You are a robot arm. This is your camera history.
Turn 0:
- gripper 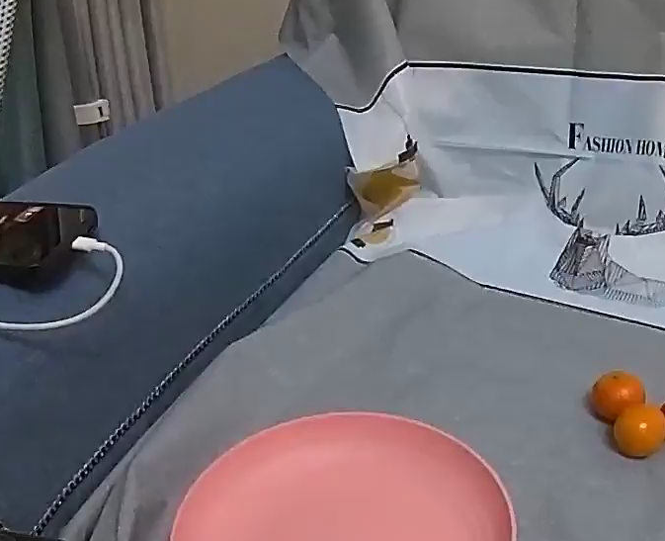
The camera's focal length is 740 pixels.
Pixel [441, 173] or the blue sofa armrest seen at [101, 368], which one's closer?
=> blue sofa armrest seen at [101, 368]
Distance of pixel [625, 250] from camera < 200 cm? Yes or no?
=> yes
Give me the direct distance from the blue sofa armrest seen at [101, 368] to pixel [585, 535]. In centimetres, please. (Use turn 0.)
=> 32.5
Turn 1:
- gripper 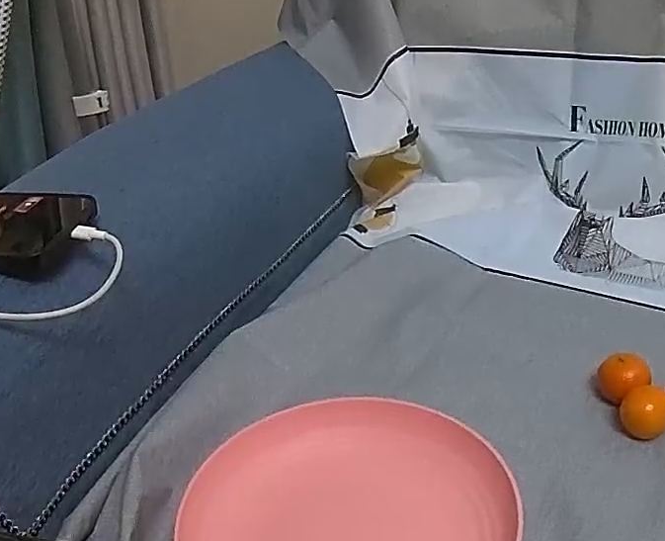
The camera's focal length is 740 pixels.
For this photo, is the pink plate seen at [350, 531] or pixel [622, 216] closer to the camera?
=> pink plate seen at [350, 531]
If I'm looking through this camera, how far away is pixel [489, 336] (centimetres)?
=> 58.6
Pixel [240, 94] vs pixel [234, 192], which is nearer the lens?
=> pixel [234, 192]
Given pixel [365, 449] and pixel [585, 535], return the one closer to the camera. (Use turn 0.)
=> pixel [585, 535]
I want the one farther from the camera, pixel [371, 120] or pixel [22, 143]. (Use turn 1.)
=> pixel [22, 143]
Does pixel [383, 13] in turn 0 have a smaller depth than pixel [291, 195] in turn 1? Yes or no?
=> no
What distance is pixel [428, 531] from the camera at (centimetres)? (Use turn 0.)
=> 41.7
